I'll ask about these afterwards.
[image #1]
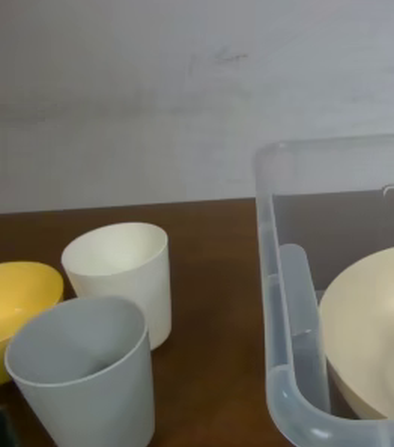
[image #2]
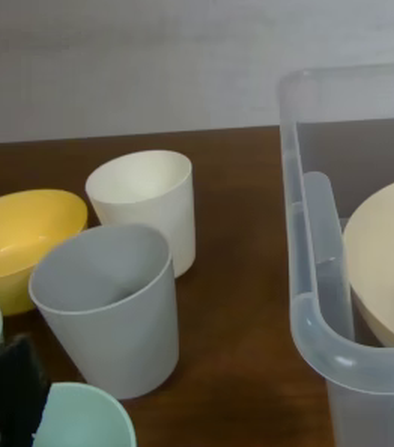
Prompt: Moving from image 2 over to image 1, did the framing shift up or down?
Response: up

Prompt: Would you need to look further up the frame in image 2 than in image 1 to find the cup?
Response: yes

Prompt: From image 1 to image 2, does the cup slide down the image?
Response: no

